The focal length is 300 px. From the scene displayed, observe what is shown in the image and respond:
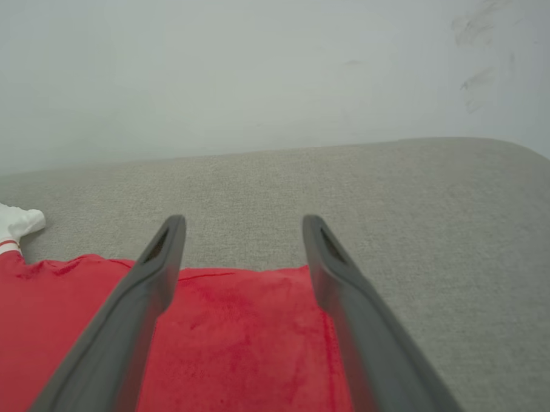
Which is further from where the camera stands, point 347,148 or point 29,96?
point 29,96

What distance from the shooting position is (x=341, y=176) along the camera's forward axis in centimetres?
33.0

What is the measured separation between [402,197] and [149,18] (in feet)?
1.461

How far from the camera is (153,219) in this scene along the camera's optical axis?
0.926 ft

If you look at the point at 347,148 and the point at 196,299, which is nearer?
the point at 196,299

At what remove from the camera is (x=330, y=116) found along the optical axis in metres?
0.540

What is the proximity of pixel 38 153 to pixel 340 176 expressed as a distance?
61.2 cm

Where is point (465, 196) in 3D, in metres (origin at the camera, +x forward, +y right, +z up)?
(0.294, 0.177, 0.009)

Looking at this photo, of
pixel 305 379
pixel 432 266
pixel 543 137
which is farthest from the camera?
pixel 543 137

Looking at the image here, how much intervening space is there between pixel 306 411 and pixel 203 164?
0.306m

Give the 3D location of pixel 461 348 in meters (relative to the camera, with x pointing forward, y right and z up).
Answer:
(0.181, 0.109, -0.083)

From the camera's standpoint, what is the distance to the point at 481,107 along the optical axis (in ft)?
1.770

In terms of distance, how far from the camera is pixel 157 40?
17.82 inches

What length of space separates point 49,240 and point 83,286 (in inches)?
3.98

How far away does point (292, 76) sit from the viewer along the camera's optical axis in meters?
0.497

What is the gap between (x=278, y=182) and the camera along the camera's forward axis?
326 millimetres

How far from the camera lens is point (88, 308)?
0.195 metres

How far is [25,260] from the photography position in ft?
0.800

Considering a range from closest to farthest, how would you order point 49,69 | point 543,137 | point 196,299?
point 196,299
point 49,69
point 543,137

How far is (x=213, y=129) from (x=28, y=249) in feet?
1.199

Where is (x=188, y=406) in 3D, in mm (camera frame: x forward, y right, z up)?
(150, -45, -106)

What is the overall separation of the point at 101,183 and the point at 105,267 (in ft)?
0.604

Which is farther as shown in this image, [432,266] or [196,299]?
[432,266]
